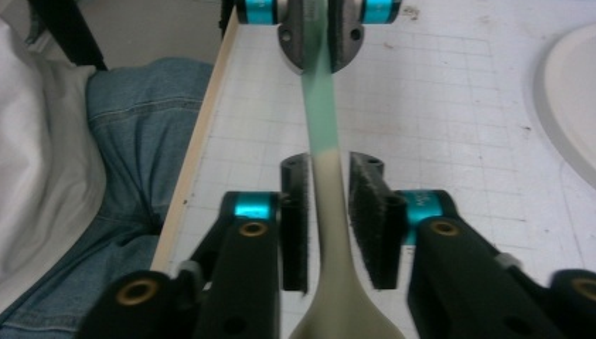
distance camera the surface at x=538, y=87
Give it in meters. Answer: 0.260 m
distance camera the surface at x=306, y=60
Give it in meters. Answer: 0.113 m
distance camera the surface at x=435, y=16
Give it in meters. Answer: 0.306 m
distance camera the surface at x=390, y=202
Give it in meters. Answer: 0.077 m
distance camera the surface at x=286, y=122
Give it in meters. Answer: 0.251 m
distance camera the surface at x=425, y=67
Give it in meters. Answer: 0.277 m
